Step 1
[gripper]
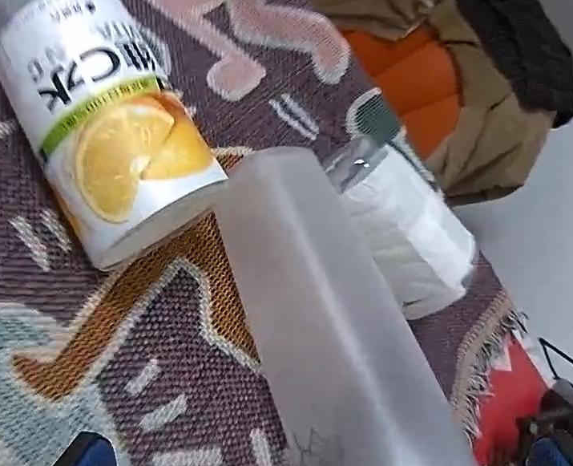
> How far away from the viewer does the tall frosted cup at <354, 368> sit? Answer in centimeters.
19.5
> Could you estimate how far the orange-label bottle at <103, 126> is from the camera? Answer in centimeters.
15.8
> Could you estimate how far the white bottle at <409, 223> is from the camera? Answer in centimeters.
26.6
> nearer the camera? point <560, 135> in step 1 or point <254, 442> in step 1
point <254, 442> in step 1
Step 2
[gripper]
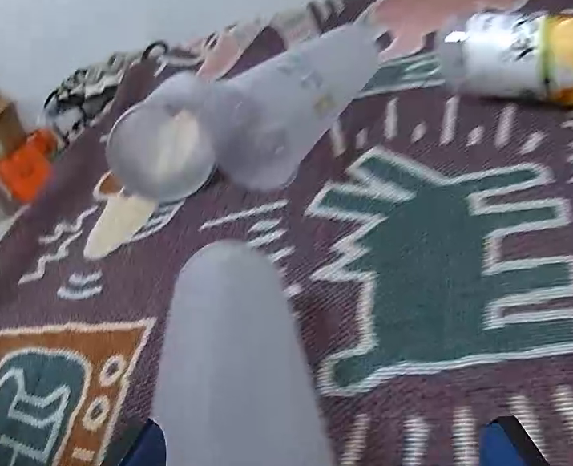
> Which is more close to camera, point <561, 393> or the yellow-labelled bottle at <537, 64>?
point <561, 393>
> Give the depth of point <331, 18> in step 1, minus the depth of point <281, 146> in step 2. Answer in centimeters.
54.2
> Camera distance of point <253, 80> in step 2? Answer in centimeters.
31.1
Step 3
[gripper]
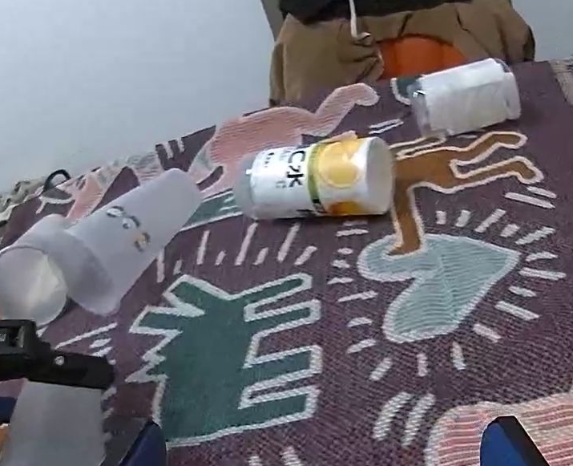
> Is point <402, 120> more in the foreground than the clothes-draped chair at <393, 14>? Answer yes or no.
Yes.
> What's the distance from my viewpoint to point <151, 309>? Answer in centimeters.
39.4
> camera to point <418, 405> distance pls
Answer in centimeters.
23.0
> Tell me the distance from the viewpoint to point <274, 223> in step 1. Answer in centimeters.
22.0
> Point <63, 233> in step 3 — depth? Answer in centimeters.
37.6
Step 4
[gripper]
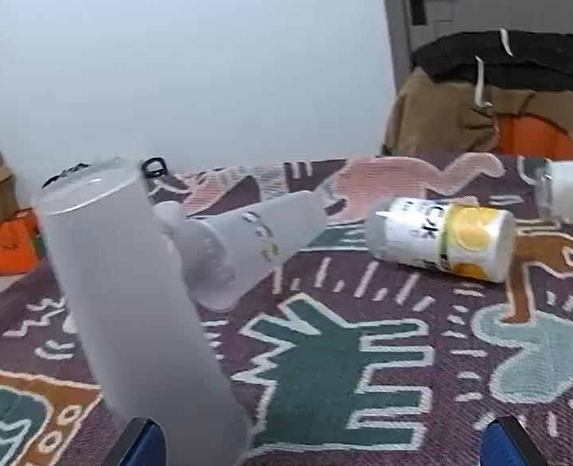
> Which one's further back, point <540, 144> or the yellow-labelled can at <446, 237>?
point <540, 144>
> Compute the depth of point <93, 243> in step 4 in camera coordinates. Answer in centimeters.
21.2
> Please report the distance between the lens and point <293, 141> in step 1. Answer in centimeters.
32.4
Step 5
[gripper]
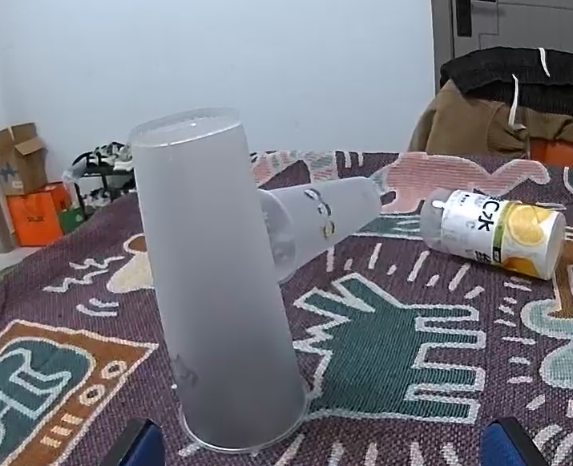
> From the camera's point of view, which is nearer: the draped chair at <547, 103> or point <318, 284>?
point <318, 284>
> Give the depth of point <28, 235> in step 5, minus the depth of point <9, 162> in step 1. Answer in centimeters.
247.1
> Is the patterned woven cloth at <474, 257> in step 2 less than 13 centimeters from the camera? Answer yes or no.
No.
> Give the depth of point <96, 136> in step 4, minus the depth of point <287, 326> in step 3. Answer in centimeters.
188.6
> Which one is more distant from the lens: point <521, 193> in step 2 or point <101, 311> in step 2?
point <101, 311> in step 2
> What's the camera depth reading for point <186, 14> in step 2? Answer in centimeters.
182.6
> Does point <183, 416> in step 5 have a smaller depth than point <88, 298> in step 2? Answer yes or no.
Yes.
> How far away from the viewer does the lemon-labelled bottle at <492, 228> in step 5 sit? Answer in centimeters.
40.2
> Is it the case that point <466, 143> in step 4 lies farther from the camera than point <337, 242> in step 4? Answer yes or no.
Yes.
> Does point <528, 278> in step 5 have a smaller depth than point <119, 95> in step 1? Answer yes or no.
No.
